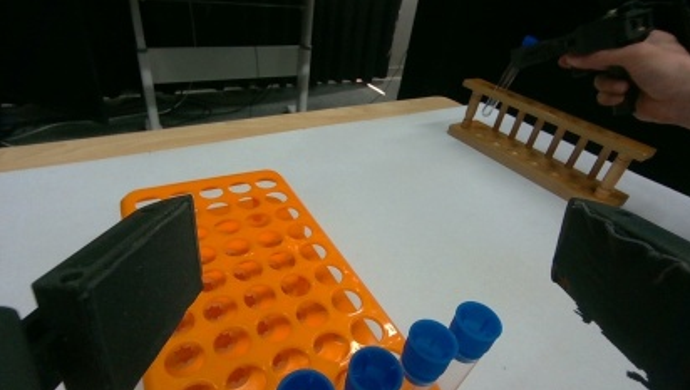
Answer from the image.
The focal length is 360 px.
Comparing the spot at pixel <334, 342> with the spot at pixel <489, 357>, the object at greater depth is the spot at pixel <489, 357>.
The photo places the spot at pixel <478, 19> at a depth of 1.274 meters.
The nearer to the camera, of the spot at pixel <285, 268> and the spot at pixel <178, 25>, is the spot at pixel <285, 268>.
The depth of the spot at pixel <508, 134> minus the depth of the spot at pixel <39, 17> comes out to -0.749 meters.
